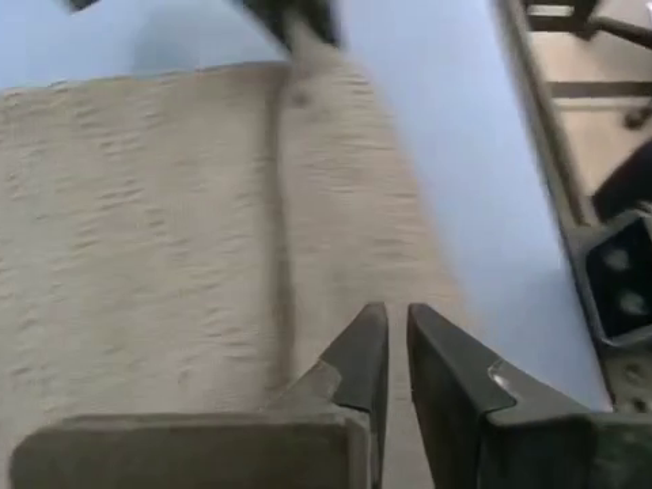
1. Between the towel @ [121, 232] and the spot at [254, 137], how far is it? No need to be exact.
8 cm.
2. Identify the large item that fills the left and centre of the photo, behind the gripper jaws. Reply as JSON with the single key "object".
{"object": "beige textured cloth"}
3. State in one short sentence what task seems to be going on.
A robot seems to be handling or folding a piece of cloth on a table.
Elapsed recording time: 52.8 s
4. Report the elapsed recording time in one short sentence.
The elapsed recording time is 52.8 seconds.
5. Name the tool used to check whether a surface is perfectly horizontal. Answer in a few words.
A spirit level
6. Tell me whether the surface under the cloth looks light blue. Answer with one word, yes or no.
Yes
